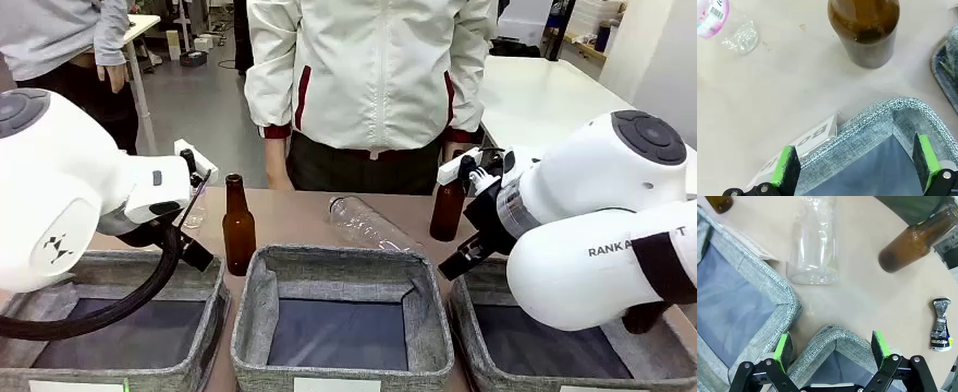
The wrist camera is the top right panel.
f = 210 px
What's the length of the vector from the Bottle basket seen at (880, 112) to the blue-capped bottle seen at (700, 7), in cm? Just the number. Answer: 19.5
What's the length of the vector from the surface at (928, 124) to the surface at (758, 151), in cm? Just the number. Answer: 21.8
What's the length of the vector from the surface at (761, 14) to the surface at (903, 31), in cm? Just the number. Answer: 20.1
What's the length of the vector from the surface at (872, 113) to the surface at (840, 58), in cm? Just the number. Answer: 11.0
i need the depth for the Bottle basket seen at (880, 112)
I need it in cm. Just the number. Answer: 16.0
Is distance camera to the blue-capped bottle seen at (700, 7) smaller than 10 cm? Answer: no
I'd like the distance from the camera to the surface at (840, 58). I need it in cm. Just the number. Answer: 25.3
distance from camera to the surface at (758, 151), in cm? Just the number. Answer: 27.3
